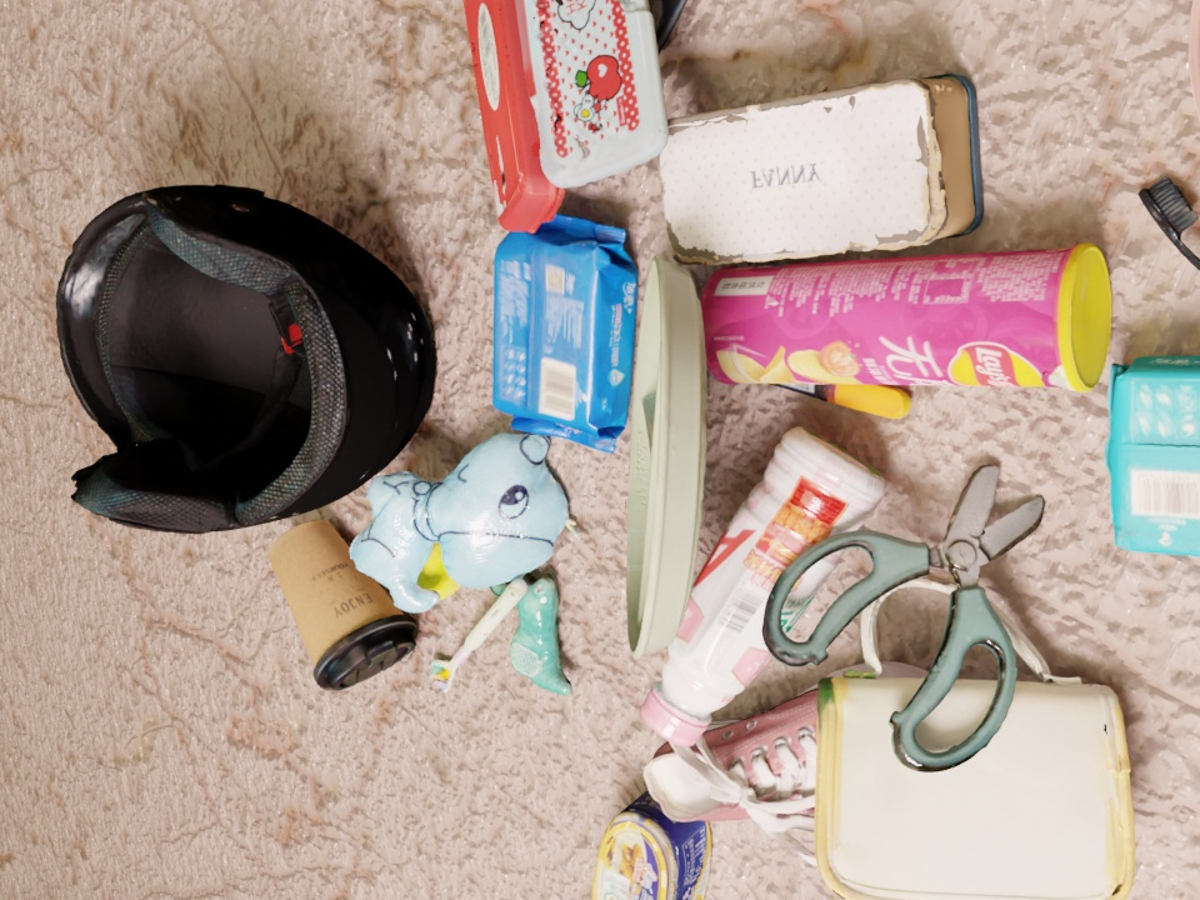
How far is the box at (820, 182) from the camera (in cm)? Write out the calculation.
Opposite edges: (663, 196), (980, 155)
Actual span parallel to the image plane ~ 17.3 cm
Apparent span = sqrt((980 - 663)**2 + (196 - 155)**2) = 320 px
Focal length ~ 1150 px
Depth = focal length * actual span / apparent span = 1150 * 17.3 / 320 = 62.2 cm
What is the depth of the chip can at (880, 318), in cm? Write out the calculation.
Opposite edges: (703, 318), (1110, 318)
Actual span parallel to the image plane ~ 21.8 cm
Apparent span = 1110 - 703 = 407 px
Depth = focal length * actual span / apparent span = 1150 * 21.8 / 407 = 61.6 cm
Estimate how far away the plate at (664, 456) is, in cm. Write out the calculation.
Opposite edges: (675, 260), (659, 650)
Actual span parallel to the image plane ~ 22.5 cm
Apparent span = sqrt((675 - 659)**2 + (650 - 260)**2) = 390 px
Depth = focal length * actual span / apparent span = 1150 * 22.5 / 390 = 66.3 cm
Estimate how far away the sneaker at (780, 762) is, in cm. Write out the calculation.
Opposite edges: (914, 666), (808, 862)
Actual span parallel to the image plane ~ 14.0 cm
Apparent span = sqrt((914 - 808)**2 + (862 - 666)**2) = 223 px
Depth = focal length * actual span / apparent span = 1150 * 14.0 / 223 = 72.2 cm
